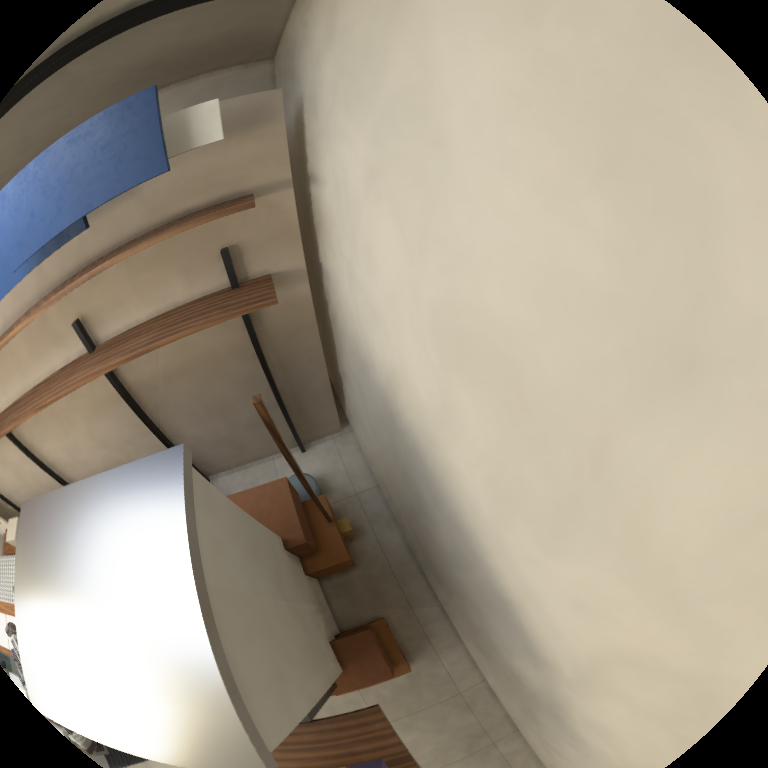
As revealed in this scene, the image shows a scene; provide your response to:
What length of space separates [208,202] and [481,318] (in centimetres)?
136.2

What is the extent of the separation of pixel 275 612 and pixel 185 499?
0.610 meters

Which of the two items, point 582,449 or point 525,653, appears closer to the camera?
point 582,449

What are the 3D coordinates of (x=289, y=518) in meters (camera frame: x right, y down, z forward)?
(-0.547, 0.778, 1.474)

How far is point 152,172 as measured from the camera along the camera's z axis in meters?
0.540

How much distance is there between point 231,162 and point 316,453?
7.442 feet

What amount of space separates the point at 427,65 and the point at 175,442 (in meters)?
2.550

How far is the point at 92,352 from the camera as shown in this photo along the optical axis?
102.6 centimetres

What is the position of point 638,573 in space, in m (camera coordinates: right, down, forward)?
(0.351, 0.261, 0.219)

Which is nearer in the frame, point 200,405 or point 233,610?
point 233,610

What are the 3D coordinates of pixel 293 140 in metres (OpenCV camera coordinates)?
(-0.562, -1.513, 1.267)

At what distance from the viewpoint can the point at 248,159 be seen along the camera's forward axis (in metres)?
0.937

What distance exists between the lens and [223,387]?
1.746 meters

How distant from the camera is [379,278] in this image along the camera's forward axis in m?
0.801

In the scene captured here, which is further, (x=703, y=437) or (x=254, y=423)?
(x=254, y=423)

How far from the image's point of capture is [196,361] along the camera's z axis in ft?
5.002

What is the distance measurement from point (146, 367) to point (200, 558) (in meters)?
1.436

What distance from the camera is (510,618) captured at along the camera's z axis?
0.627 m

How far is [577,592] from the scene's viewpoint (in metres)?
0.344

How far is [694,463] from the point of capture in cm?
15.4

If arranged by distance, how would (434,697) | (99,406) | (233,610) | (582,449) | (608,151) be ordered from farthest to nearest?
(99,406)
(434,697)
(233,610)
(582,449)
(608,151)

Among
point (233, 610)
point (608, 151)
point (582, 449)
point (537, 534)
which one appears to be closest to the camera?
point (608, 151)

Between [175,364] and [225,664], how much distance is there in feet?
5.407
